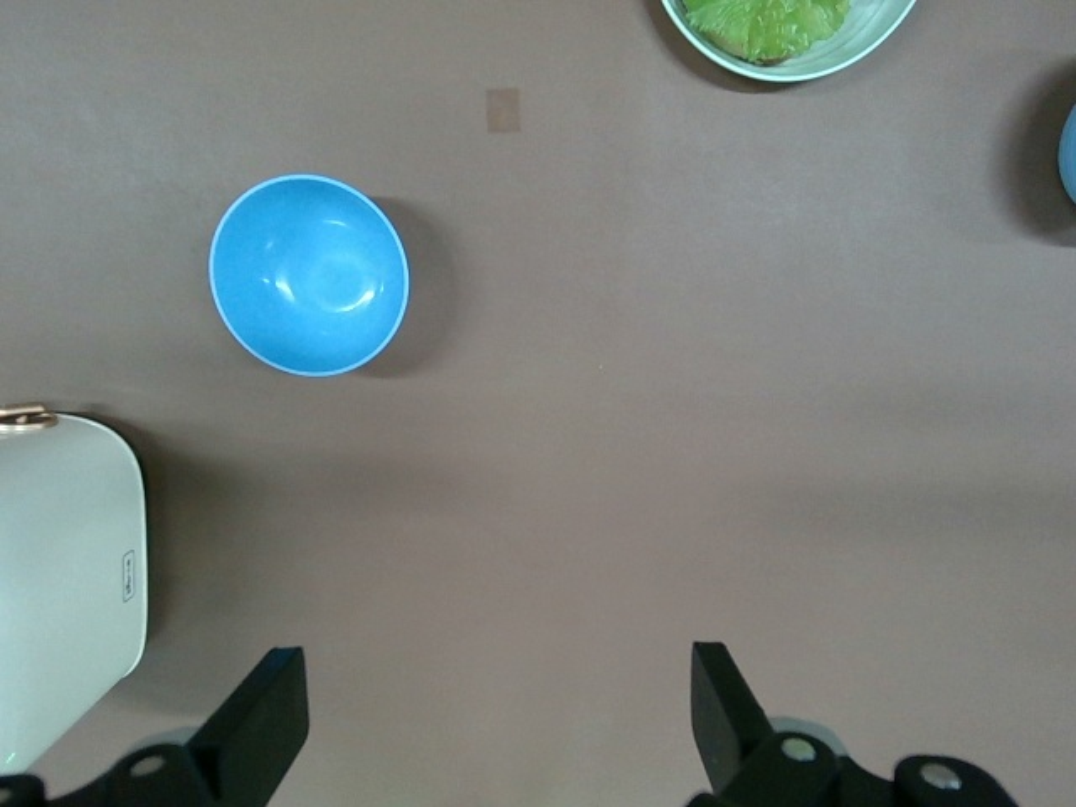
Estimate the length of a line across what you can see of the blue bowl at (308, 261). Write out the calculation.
True size ≈ 13.4 cm
Edge pixels: (308, 175), (308, 375)
Apparent size = 375 - 175 = 200 px
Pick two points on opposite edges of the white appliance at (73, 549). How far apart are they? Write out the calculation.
True size ≈ 22.5 cm
Edge pixels: (73, 416), (73, 723)
Apparent size = 723 - 416 = 307 px
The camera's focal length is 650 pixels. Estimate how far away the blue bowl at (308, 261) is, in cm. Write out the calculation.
Depth = focal length · true size / apparent size = 650 · 13.4 / 200 = 43.5 cm
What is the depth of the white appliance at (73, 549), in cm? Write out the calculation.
Depth = focal length · true size / apparent size = 650 · 22.5 / 307 = 47.6 cm
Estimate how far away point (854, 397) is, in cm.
51.9
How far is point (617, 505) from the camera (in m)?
0.54
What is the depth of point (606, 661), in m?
0.57
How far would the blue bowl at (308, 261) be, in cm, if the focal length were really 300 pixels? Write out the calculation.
Depth = focal length · true size / apparent size = 300 · 13.4 / 200 = 20.1 cm
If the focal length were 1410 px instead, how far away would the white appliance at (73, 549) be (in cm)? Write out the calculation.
Depth = focal length · true size / apparent size = 1410 · 22.5 / 307 = 103.3 cm
